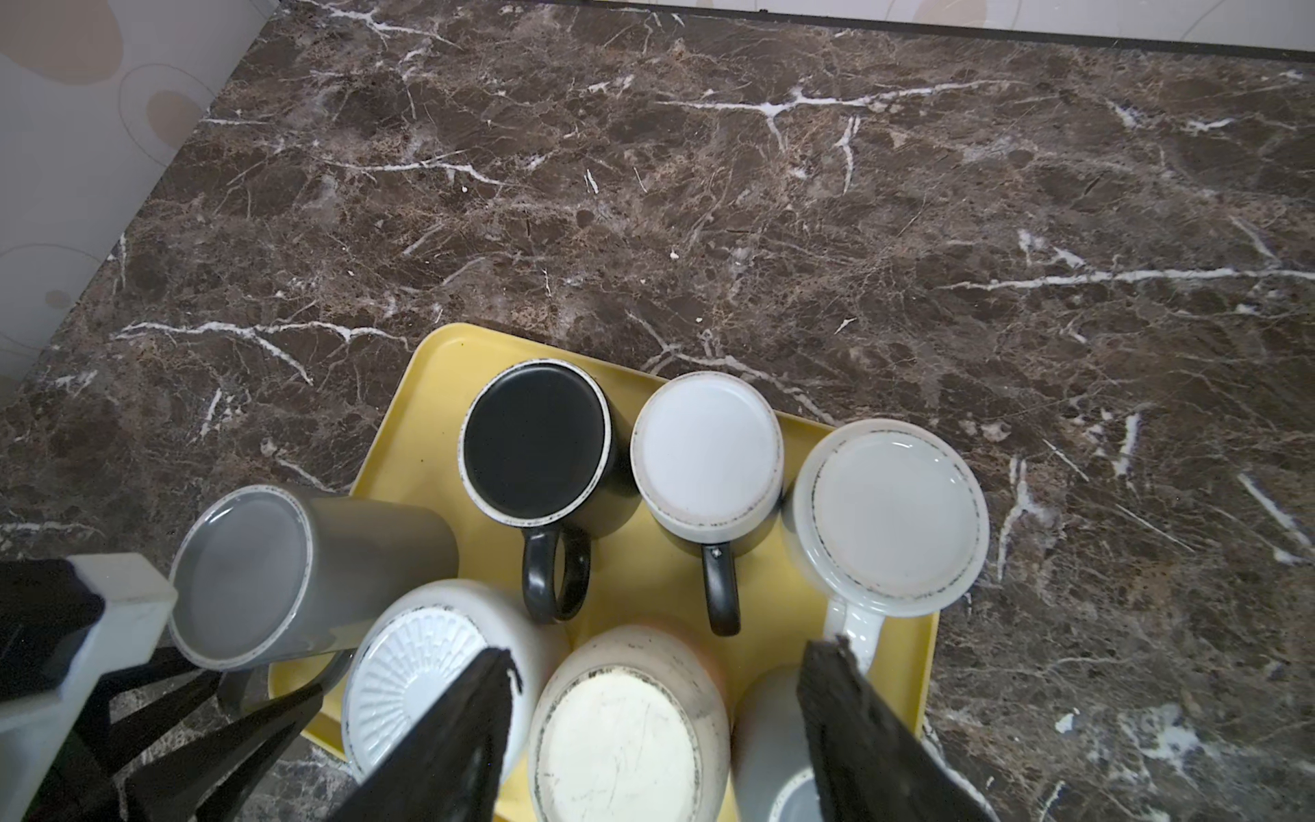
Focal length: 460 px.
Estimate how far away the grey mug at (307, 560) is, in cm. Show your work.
Real size ≈ 7.6 cm
Endpoints: (293, 487), (326, 653)
Size in the image = √((326 - 293)² + (653 - 487)²) = 169 px
Distance from the camera = focal length × real size / size in the image = 460 × 7.6 / 169 = 20.7 cm
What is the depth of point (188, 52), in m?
0.529
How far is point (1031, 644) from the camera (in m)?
0.251
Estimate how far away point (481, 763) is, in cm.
8.3
